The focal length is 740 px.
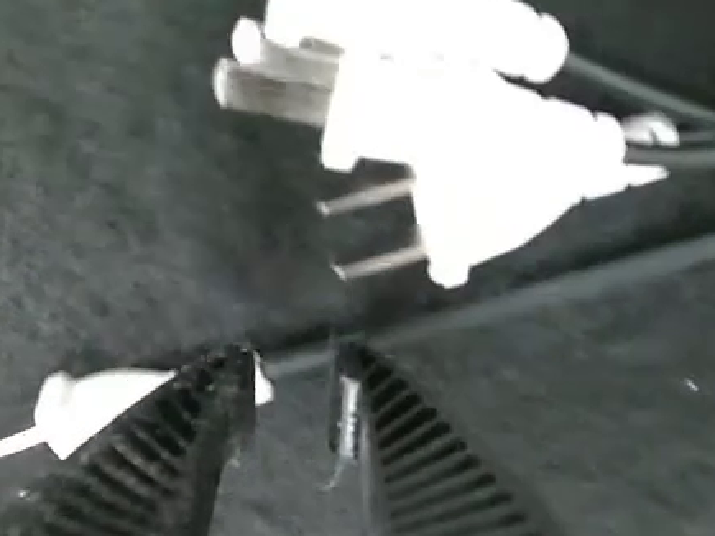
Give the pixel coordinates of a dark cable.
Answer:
(610, 278)

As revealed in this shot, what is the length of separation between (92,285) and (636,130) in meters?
0.09

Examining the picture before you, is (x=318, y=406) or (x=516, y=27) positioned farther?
(x=318, y=406)

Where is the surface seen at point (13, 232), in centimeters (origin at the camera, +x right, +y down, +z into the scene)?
(-5.8, -0.6, 12.2)

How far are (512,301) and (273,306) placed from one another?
43mm

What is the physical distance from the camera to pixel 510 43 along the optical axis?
10.3 cm

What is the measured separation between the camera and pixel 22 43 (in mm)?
106

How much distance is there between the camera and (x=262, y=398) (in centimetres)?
14.2

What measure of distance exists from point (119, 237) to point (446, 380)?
0.220ft

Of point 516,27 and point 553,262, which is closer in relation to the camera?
point 516,27

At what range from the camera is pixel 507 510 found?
0.305 ft

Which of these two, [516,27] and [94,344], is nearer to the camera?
[516,27]

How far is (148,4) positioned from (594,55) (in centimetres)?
6.6

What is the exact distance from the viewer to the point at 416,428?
0.11 meters

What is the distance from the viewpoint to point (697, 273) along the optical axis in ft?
0.45

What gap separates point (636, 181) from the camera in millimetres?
123

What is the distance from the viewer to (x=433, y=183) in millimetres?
115

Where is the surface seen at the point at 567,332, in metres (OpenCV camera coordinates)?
(0.039, 0.012, 0.141)
